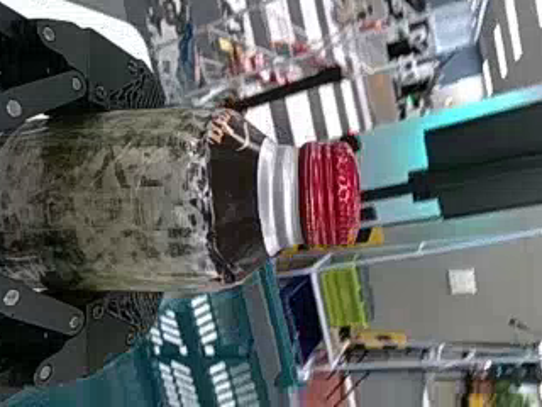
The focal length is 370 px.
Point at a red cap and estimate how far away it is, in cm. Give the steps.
Location: (327, 163)
Endpoints: (330, 143), (330, 245)
Size in pixels = 245 - 143 = 102 px
Physical size ~ 3.7 cm
Distance from the camera = focal length * physical size / size in pixels = 370 * 3.7 / 102 = 13.4 cm
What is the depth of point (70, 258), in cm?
13.6
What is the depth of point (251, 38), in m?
2.83
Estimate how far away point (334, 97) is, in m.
4.60
